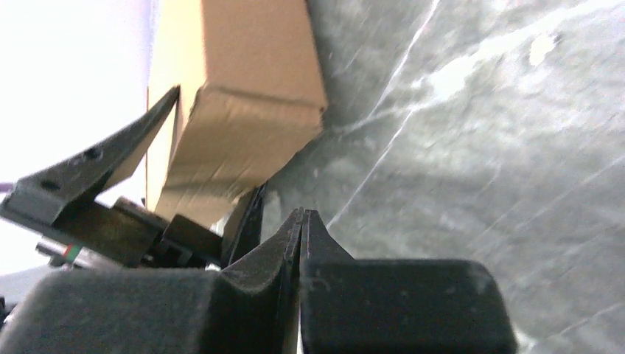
Checking: how far is the surface at (x=327, y=215) from my camera right now?
A: 0.30 m B: 0.21 m
B
What's the z-distance of the surface at (x=561, y=67) from the camera?
A: 0.10 m B: 0.20 m
A
What's the z-distance of the surface at (x=472, y=234) from the camera?
A: 0.06 m B: 0.13 m C: 0.28 m
B
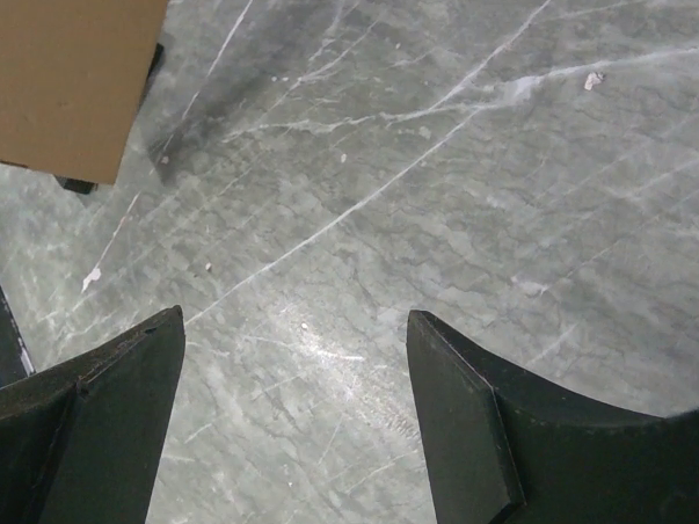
Checking: how far is the surface at (x=314, y=132) from my camera right now?
A: 0.33 m B: 1.42 m C: 0.69 m
A
What's the z-distance of the surface at (x=690, y=259) from the camera?
A: 0.34 m B: 0.14 m C: 0.09 m D: 0.22 m
D
What's the z-distance of the surface at (x=21, y=42) from the camera?
A: 0.52 m B: 0.95 m C: 0.28 m
C
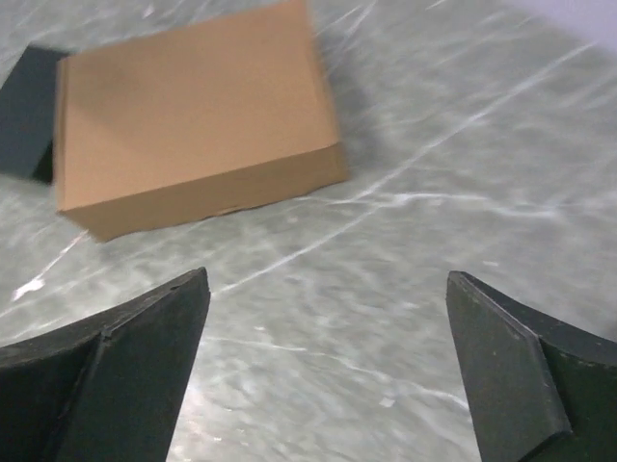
Checking: how far is the surface at (x=44, y=192) from my camera right now?
A: 0.25 m B: 0.90 m C: 0.14 m D: 0.48 m
D
What's the z-distance of the surface at (x=217, y=98) from the camera?
A: 1.58 m B: 0.80 m C: 0.40 m D: 3.12 m
C
What's the z-distance of the surface at (x=569, y=320) from the camera?
A: 0.16 m B: 0.34 m
B
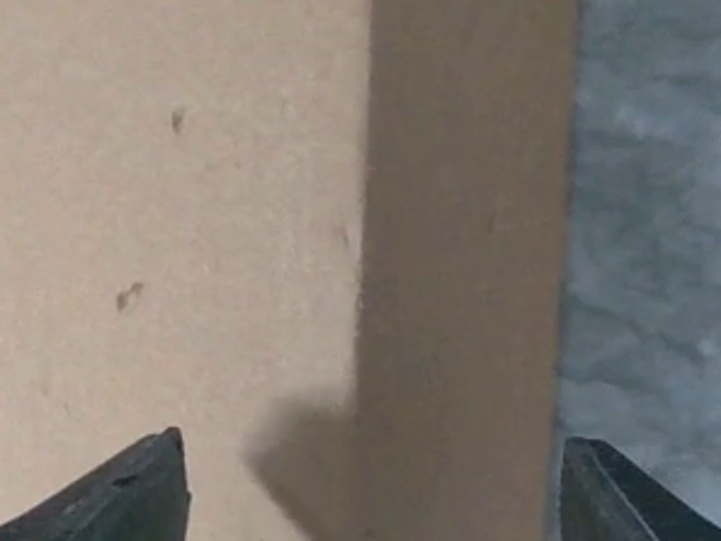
Checking: how far is the surface at (x=6, y=137) from my camera right now?
A: 0.09 m B: 0.04 m C: 0.19 m
C
What's the z-distance of the surface at (x=345, y=285) from the camera?
A: 0.15 m B: 0.47 m C: 0.26 m
A
What's the z-distance of the surface at (x=307, y=530) from the camera?
A: 0.71 m B: 0.15 m C: 0.33 m D: 1.54 m
B
